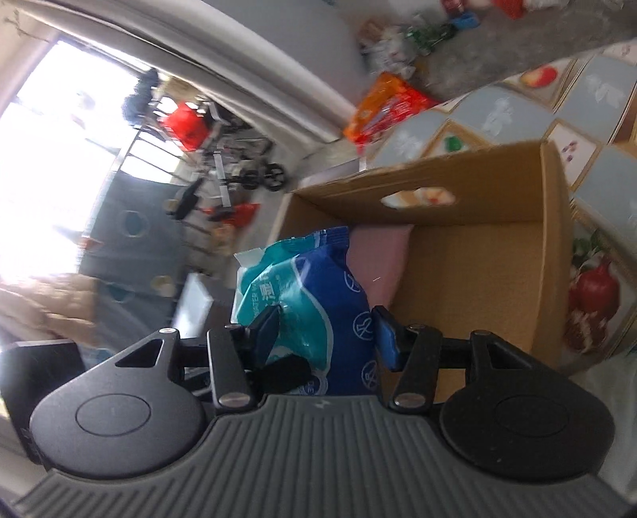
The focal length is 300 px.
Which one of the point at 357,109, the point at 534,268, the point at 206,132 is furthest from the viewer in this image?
the point at 206,132

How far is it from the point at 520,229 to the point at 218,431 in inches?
11.56

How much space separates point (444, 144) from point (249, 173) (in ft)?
6.835

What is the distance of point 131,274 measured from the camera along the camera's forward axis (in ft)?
7.224

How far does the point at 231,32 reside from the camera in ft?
3.969

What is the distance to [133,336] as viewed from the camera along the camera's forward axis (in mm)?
2056

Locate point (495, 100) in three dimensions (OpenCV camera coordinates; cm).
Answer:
(23.8, -20.4, 33.0)

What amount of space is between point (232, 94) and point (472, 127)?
160.4 centimetres

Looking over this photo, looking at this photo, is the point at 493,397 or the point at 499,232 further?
the point at 499,232

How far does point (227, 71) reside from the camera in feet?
4.637

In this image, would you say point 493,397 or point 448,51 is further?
point 448,51

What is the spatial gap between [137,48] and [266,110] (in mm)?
925

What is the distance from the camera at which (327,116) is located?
67.50 inches

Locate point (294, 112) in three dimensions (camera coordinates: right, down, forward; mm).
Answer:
(-174, -805, 1653)

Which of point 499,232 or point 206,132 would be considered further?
point 206,132

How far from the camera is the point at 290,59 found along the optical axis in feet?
4.404

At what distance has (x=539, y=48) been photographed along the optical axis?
738 mm

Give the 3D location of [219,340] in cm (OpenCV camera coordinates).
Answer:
(-3.2, 2.9, 8.6)

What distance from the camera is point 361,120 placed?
1492mm

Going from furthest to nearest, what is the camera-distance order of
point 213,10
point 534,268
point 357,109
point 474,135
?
1. point 357,109
2. point 213,10
3. point 474,135
4. point 534,268

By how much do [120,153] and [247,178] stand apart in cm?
142.5

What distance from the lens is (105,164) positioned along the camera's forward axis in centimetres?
226.0

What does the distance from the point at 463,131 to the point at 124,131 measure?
3055 millimetres
